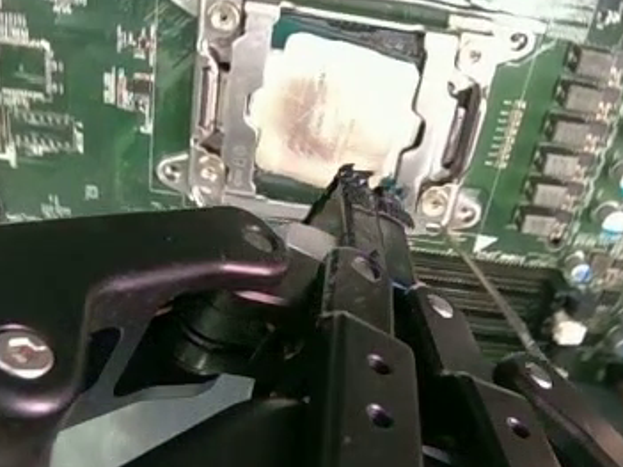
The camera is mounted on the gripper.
depth of the cpu cover near (220,64)
[cm]
20.0cm
What is the Euclidean distance between the surface at (410,309) and the cpu cover near (220,64) in cm?
10.4cm
Find which of the surface at (464,66) and the surface at (48,283) lies farther from the camera.
The surface at (464,66)
I want to know how far the surface at (178,105) is from the camera. [cm]
21.0cm
What's the z-distance of the surface at (362,432) from the camera in cm?
7.7cm
Which is at less depth: the surface at (417,22) or the surface at (410,309)?
The surface at (410,309)
